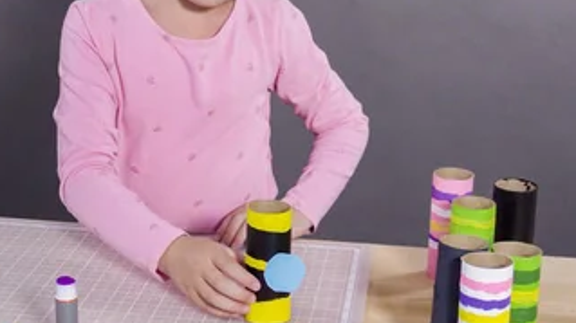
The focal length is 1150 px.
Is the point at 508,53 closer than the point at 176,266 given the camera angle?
No

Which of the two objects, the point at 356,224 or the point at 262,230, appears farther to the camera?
the point at 356,224

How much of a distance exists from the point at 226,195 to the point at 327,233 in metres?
0.94

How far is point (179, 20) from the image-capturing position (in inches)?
66.5

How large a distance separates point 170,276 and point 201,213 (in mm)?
350

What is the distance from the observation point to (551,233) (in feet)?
8.62

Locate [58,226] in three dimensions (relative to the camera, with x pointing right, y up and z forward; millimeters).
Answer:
(-317, -90, 1571)

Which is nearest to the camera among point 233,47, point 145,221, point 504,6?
point 145,221

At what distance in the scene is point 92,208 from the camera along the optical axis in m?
1.47

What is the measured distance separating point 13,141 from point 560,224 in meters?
1.27

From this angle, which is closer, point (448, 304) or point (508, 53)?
point (448, 304)

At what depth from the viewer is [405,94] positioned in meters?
2.56

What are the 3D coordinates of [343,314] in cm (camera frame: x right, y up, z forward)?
(6, -18, 132)

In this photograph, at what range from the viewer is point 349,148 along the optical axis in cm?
173

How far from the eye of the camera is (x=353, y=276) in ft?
4.71

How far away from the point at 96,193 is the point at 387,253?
390 millimetres

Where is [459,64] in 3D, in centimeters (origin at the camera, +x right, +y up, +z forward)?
(37, 21, 253)

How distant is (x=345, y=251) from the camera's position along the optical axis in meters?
1.52

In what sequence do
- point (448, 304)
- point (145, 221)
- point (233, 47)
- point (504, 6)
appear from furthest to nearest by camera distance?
point (504, 6), point (233, 47), point (145, 221), point (448, 304)

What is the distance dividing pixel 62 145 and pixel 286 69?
384mm

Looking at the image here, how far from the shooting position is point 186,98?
5.52 ft

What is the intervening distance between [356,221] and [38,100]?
0.79m

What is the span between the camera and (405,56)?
2537 millimetres
